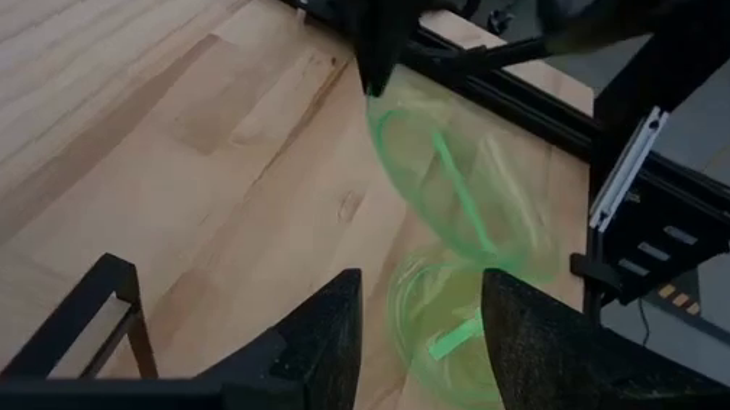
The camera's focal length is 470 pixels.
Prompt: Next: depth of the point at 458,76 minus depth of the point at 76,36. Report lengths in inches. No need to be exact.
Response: 5

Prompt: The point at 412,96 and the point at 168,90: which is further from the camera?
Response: point at 412,96

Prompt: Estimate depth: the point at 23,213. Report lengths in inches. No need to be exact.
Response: 14

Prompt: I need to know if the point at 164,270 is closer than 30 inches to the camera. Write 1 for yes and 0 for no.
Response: 1

